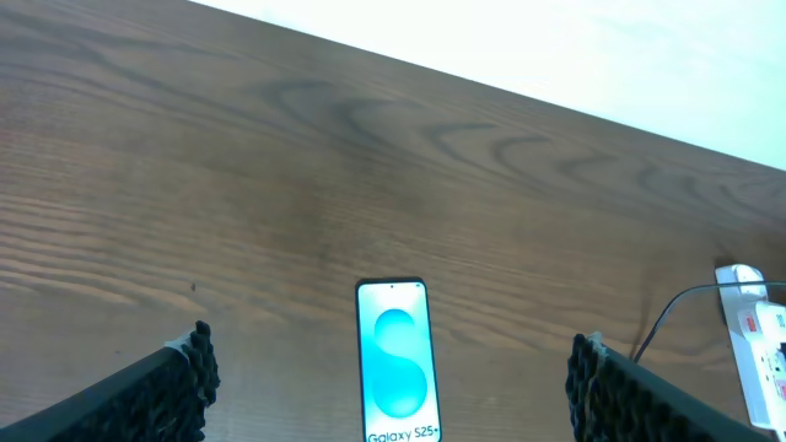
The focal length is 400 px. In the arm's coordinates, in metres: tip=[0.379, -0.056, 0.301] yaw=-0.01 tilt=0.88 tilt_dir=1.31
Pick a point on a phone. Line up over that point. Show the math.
Phone: pixel (399, 399)
Spot straight below the gripper: (296, 377)
Offset right in the image ≈ 0.098 m
Offset up in the image ≈ -0.018 m
Image right, in the arm's axes = (cos(yaw), sin(yaw)) = (cos(-0.01), sin(-0.01)) = (1.000, -0.010)
Image up, in the arm's axes = (-sin(yaw), cos(yaw)) = (0.010, 1.000)
Move = offset right · image right + offset up · image up = 0.098 · (1.000, -0.010) + (-0.018) · (0.010, 1.000) = (0.098, -0.019) m
Goal = tip + move = (0.379, -0.056) + (0.098, -0.019) = (0.477, -0.075) m
Length of the move = √(0.098² + (-0.019)²) = 0.100 m
Lined up to begin with (within 0.02 m)? 0.100 ≥ 0.02, so no
